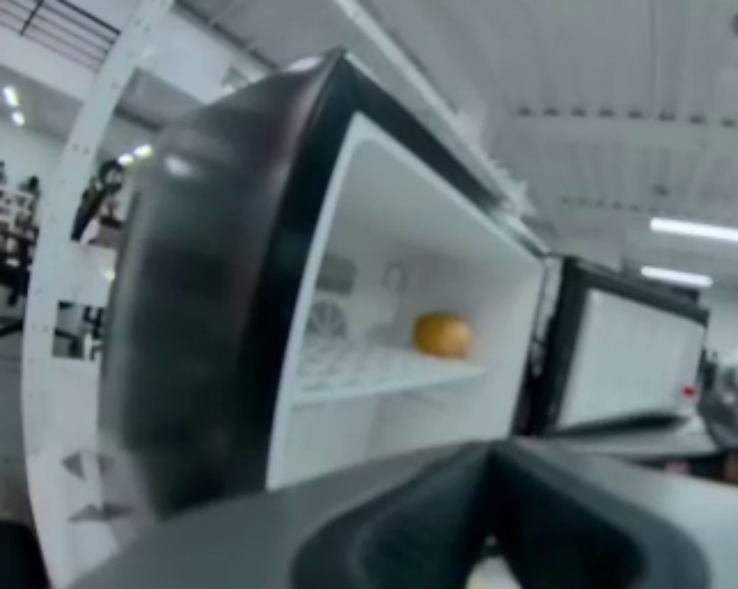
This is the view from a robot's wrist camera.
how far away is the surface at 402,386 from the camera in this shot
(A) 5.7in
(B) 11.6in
B
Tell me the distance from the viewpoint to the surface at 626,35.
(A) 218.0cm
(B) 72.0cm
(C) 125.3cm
C
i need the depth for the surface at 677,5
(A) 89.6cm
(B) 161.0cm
A
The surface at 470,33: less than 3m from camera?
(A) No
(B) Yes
B
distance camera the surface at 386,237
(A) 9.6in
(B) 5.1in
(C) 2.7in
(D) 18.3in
D
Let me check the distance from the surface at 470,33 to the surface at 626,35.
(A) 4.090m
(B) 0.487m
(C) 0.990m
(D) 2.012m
C
